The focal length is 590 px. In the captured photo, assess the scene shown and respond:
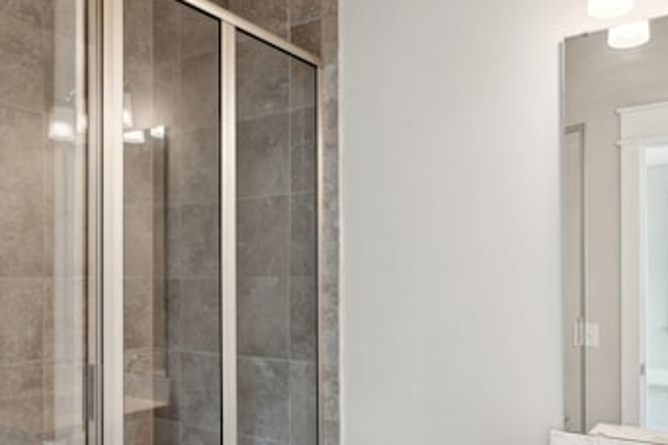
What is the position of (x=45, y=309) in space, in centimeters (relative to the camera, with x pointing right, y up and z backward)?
(-65, -21, -142)

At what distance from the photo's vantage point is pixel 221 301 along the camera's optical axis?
1.65 m

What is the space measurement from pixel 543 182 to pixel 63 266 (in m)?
1.17

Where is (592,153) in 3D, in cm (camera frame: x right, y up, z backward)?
(66, 18, -146)

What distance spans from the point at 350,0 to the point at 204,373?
1.22 meters

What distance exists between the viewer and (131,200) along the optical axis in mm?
1459

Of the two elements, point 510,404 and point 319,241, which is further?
point 319,241

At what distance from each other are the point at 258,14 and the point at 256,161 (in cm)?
64

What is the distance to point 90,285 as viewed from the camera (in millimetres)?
1370

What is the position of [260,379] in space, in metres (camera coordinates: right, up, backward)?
(-0.21, -0.46, -1.73)

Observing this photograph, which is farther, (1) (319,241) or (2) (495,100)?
(1) (319,241)

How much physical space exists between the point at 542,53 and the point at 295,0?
2.89ft

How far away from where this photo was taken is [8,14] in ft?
4.89

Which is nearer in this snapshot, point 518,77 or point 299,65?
point 518,77

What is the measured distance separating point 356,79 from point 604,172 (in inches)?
32.3

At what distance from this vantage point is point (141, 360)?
1466mm

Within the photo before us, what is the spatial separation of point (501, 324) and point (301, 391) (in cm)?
68

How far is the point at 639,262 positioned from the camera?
139 cm

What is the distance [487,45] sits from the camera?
1.64 m

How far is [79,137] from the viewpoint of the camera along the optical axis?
139cm

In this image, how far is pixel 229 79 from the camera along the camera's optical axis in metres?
1.72
